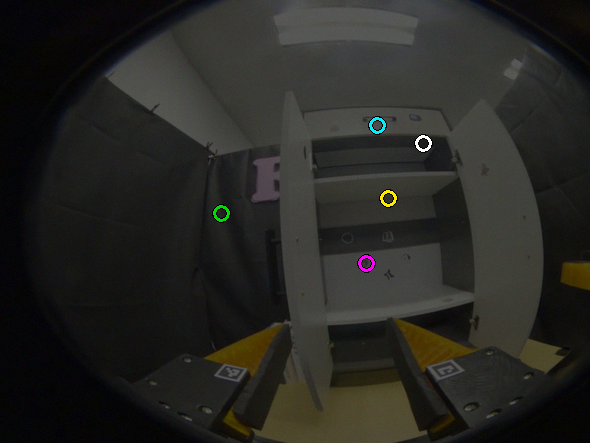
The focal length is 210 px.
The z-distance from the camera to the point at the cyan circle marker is 23 inches.
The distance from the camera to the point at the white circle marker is 23 inches.
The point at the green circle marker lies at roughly 48 inches from the camera.
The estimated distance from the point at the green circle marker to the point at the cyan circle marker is 40 inches.
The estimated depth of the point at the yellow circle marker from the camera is 32 inches.
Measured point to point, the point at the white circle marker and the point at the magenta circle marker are 24 inches apart.
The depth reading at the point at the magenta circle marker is 32 inches.
